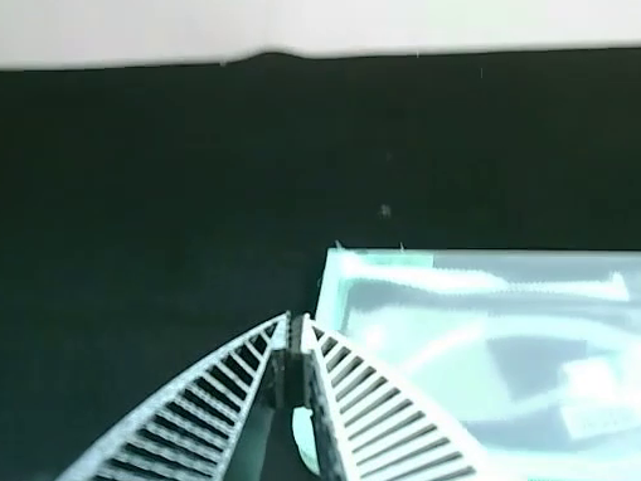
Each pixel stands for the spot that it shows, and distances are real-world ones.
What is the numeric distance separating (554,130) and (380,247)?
0.572ft

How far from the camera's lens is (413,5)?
0.47m

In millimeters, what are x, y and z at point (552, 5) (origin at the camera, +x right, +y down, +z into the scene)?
(194, -196, 472)

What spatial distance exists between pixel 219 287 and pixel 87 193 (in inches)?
5.63

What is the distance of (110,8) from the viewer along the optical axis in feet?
1.58

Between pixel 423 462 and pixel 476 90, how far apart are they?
16.53 inches

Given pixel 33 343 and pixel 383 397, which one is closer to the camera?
pixel 383 397

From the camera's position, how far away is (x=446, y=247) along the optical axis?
1.136 ft

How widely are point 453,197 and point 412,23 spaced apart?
190 millimetres

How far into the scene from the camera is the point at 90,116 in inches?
19.46

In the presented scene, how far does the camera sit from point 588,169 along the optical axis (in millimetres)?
386

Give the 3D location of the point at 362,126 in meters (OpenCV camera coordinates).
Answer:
(0.032, -0.087, 0.436)

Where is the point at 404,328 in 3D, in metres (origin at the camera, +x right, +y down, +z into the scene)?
(0.047, 0.048, 0.311)

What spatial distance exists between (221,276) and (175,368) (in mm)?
64

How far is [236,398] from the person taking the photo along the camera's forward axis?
108 millimetres

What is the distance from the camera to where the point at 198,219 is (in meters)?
0.38

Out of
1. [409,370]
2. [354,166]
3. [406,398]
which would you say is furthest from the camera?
[354,166]

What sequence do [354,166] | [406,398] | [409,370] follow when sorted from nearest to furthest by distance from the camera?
[406,398], [409,370], [354,166]

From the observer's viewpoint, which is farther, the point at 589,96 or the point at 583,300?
the point at 589,96

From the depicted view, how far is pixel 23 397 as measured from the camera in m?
0.31

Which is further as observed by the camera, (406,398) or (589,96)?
(589,96)

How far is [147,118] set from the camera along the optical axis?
0.48m

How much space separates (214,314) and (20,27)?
33.8cm
